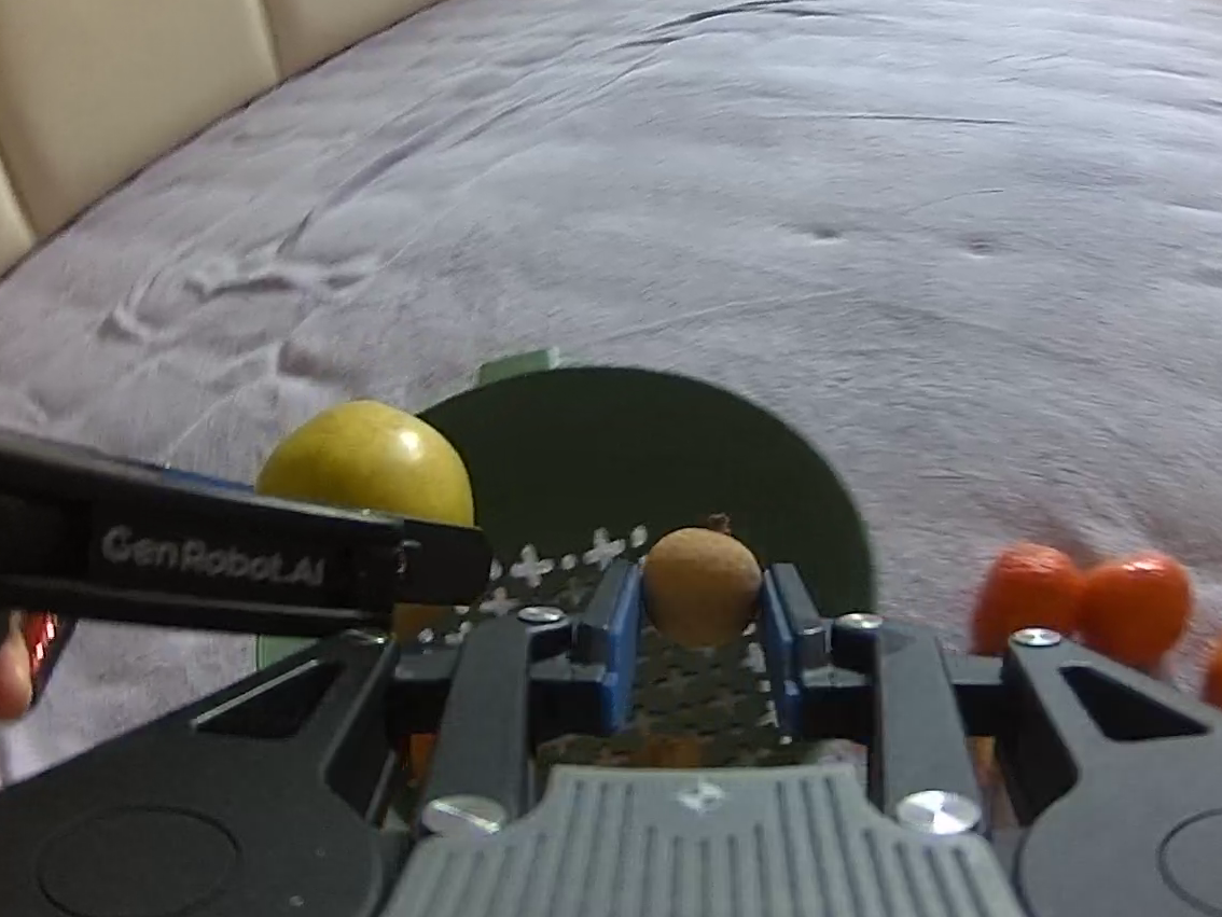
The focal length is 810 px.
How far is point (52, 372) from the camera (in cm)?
51.1
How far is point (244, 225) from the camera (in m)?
0.653
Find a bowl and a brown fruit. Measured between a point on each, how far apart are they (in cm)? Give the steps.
Bowl: pixel (661, 445), depth ≈ 30.6 cm
Brown fruit: pixel (702, 584), depth ≈ 13.7 cm
Offset in the image plane ≈ 2.0 cm
Depth offset = 30.6 - 13.7 = 16.9 cm
Straight-line distance = √(offset in the image plane² + depth offset²) = √(2.0² + 16.9²) = 17.0 cm
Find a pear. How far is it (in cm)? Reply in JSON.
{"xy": [363, 463], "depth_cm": 17.4}
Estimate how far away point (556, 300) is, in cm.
48.9
